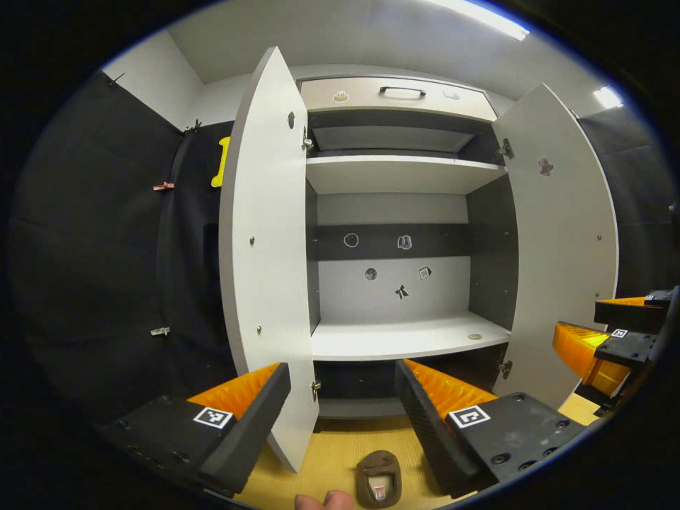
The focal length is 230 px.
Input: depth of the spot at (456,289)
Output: About 668mm.
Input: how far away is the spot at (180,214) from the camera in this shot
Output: The camera is 853mm from the spot at (180,214).
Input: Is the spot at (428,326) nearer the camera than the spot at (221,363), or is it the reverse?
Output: The spot at (428,326) is nearer the lens.
